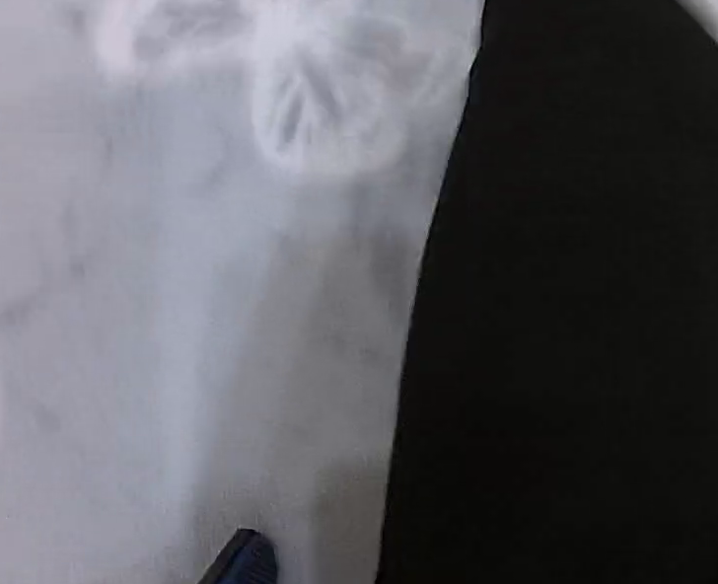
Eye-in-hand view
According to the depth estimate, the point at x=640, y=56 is 18.4 cm from the camera.
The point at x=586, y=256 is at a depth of 14.1 cm.
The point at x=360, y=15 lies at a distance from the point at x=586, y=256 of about 11.1 cm.
